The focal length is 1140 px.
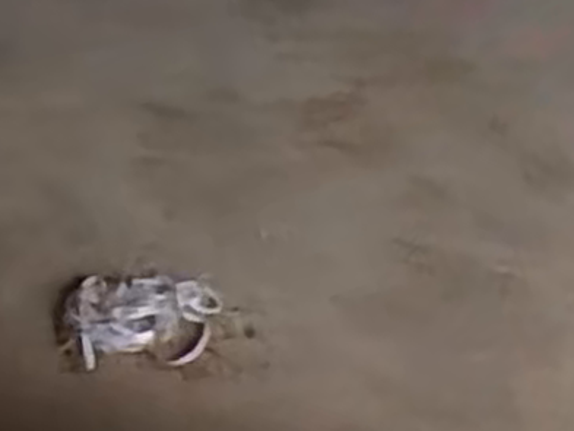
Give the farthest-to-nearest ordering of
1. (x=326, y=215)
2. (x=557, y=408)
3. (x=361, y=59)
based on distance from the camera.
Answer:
(x=361, y=59) → (x=326, y=215) → (x=557, y=408)

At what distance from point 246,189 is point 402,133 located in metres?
0.174

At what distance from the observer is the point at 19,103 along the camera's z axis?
1.172 m

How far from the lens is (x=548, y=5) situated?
52.67 inches

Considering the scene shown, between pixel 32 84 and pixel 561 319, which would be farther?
pixel 32 84

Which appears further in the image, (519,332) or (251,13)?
(251,13)

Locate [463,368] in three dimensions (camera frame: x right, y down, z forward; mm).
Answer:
(154, 134, 978)

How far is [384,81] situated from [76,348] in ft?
1.510

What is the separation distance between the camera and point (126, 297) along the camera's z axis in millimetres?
1000

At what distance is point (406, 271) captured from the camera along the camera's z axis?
104.8 centimetres

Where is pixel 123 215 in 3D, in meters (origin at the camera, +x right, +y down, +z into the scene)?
(-0.159, 0.000, 1.120)

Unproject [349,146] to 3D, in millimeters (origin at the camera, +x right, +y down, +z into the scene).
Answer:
(65, -70, 1163)

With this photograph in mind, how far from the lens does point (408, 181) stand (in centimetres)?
112.5

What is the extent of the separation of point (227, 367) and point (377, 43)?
18.48 inches

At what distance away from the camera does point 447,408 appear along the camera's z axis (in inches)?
37.58

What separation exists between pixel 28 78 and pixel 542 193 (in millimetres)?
570

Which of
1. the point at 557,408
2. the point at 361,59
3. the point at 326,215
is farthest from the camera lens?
the point at 361,59

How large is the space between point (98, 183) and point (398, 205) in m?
0.294

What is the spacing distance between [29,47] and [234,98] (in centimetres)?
23.9

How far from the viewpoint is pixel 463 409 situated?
3.125 feet

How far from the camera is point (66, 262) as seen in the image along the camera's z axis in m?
1.060

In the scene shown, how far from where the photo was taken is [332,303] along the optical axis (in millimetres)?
1031
